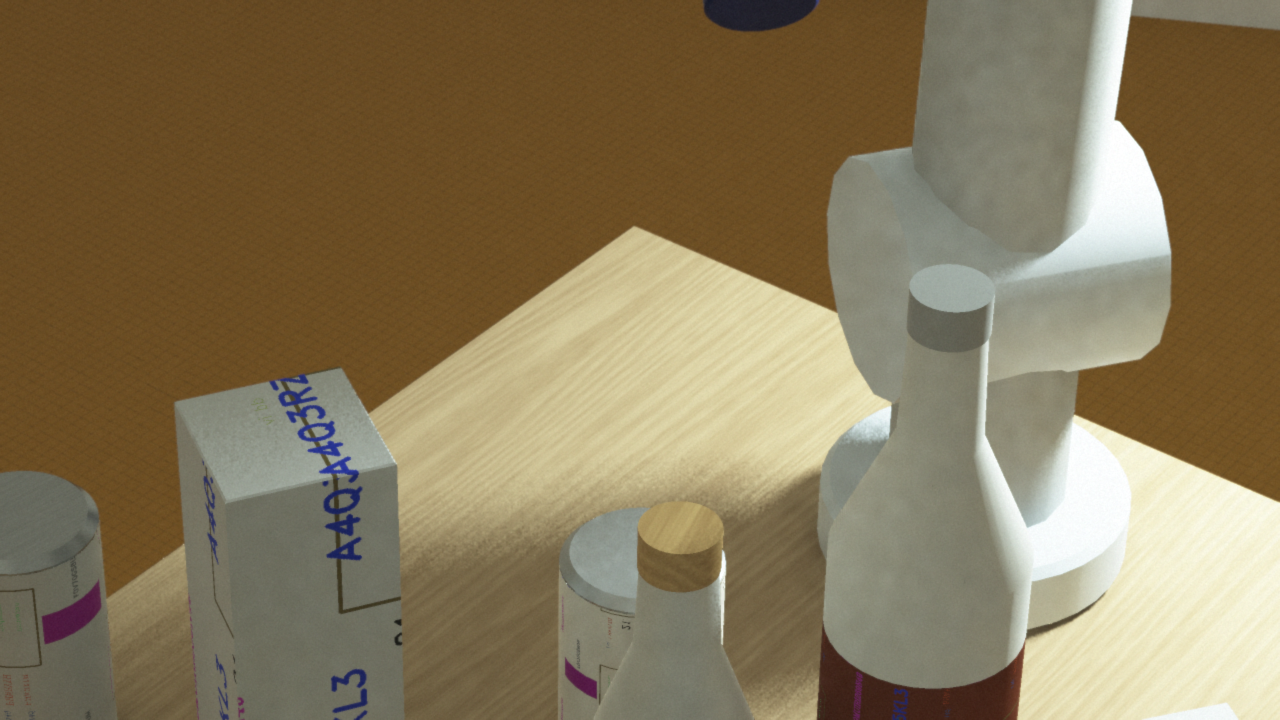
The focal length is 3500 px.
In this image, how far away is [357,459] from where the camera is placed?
1.307 metres

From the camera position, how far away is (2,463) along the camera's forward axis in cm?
283.2

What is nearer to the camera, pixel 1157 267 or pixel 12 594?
pixel 12 594

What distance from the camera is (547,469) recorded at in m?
1.632

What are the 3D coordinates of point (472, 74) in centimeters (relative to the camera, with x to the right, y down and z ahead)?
(-16.0, -27.3, 334.6)

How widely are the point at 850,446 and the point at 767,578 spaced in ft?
0.242

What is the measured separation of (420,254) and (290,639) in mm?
1770

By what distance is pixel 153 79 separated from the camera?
3328 millimetres

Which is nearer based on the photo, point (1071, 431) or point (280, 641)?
point (280, 641)

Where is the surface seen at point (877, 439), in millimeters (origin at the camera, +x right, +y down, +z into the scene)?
(108, 36, 1597)

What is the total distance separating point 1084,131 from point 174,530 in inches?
57.73

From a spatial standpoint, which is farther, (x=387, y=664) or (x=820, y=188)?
(x=820, y=188)

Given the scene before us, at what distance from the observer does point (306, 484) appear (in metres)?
1.295

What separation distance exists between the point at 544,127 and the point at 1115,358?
180.1cm

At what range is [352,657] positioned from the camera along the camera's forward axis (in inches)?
53.17

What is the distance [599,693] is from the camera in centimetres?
139.2

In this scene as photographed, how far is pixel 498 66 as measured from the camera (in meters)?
3.359
